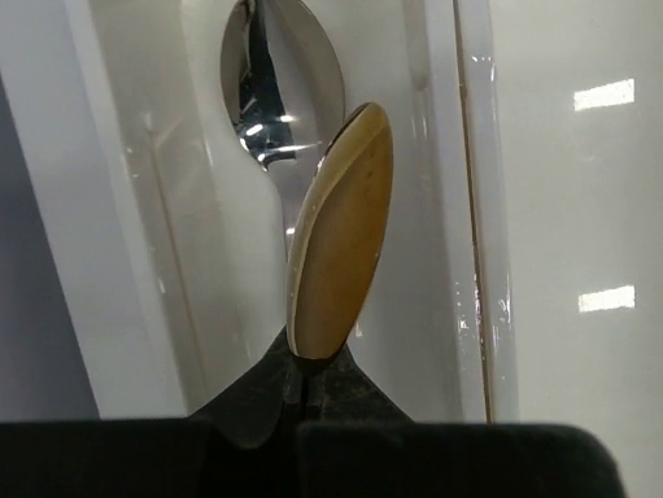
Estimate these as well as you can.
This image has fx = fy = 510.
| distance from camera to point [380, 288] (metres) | 0.20 |
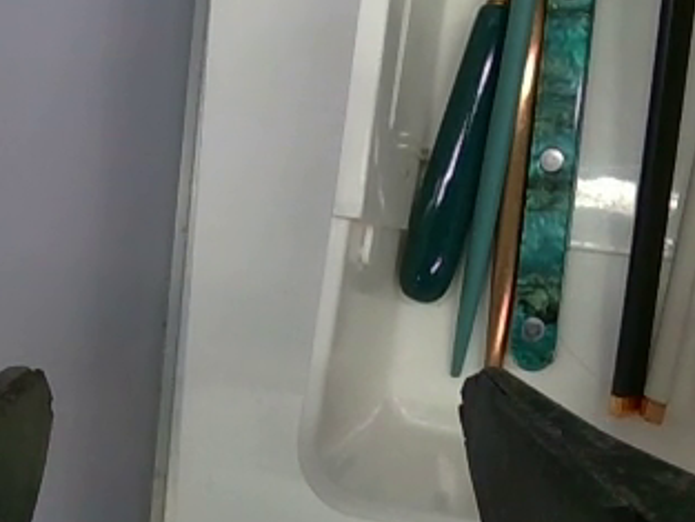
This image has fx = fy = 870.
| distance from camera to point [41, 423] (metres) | 0.14 |
